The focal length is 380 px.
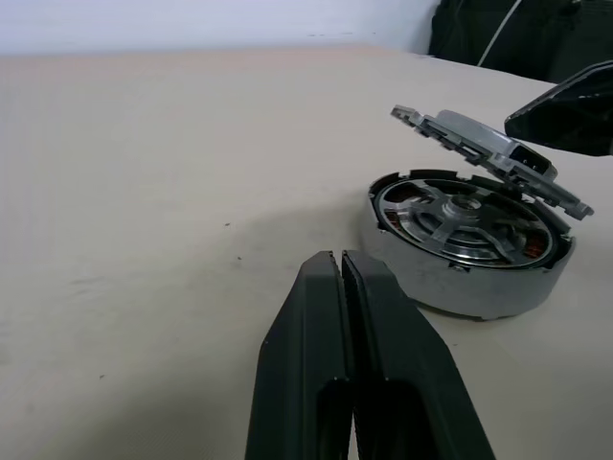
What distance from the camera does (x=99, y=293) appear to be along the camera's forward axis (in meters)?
0.165

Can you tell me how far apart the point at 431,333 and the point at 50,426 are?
0.390 feet

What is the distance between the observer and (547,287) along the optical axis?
0.163 m

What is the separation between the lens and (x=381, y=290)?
0.244 feet

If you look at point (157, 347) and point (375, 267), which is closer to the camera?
point (375, 267)

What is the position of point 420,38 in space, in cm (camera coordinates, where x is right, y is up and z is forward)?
(31.7, 52.4, 99.2)

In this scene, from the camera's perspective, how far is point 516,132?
0.176 m

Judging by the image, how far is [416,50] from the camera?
100.6cm

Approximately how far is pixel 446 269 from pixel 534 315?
5.0 cm

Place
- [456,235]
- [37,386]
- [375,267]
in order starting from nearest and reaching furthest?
[375,267]
[37,386]
[456,235]

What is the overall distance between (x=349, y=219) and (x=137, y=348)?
0.135m

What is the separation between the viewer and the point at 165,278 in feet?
0.576

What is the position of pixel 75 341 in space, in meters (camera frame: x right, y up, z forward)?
(-0.086, -0.041, 0.143)

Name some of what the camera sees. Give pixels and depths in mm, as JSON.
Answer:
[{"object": "motor housing", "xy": [460, 273], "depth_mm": 155}, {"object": "spoked rotor", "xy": [460, 218], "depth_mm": 180}]

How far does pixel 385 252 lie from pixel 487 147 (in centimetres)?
6.4

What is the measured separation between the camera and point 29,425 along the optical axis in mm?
116

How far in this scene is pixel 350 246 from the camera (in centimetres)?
20.6
